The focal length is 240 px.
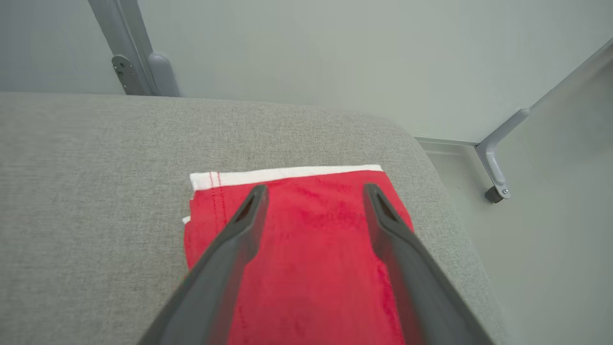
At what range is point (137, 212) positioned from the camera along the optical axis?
172mm

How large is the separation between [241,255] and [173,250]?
11.2 cm

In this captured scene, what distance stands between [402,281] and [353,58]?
1.822 ft

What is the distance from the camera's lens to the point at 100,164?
0.19 meters

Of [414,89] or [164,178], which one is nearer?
[164,178]

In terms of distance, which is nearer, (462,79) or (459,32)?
(459,32)

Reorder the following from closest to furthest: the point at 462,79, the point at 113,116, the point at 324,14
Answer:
the point at 113,116 → the point at 324,14 → the point at 462,79

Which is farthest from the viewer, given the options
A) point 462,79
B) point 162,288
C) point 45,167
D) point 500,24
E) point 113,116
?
point 462,79

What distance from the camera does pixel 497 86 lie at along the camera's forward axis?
2.141 feet

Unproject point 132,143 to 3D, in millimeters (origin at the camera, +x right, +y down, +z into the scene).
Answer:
(-153, -25, 205)

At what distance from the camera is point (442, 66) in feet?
1.91

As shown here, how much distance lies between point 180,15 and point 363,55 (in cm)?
37.4

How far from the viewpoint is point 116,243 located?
15.7 centimetres

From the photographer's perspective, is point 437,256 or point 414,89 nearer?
point 437,256

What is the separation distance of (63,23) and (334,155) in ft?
1.73

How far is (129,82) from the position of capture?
50.2cm

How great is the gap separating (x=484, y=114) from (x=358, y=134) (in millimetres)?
700

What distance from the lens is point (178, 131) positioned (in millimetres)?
225

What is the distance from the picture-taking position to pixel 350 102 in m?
0.64

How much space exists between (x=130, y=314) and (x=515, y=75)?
91.6cm

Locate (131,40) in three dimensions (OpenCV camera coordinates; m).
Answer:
(-0.331, -0.250, 0.435)

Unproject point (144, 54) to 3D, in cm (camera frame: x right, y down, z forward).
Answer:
(-32.1, -23.3, 46.0)

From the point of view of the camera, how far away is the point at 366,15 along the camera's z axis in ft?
1.51
